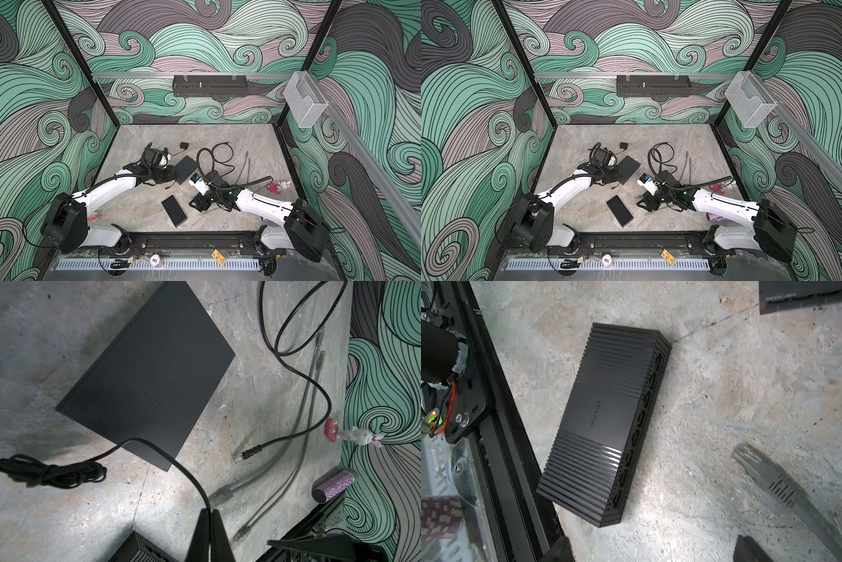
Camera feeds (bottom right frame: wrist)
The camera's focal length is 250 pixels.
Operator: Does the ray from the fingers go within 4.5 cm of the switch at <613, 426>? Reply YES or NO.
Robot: YES.
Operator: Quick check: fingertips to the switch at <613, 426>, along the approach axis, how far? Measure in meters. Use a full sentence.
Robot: Counting only the direction the gripper points, the switch at <613, 426> is ahead of the jaw tips by 0.101 m.
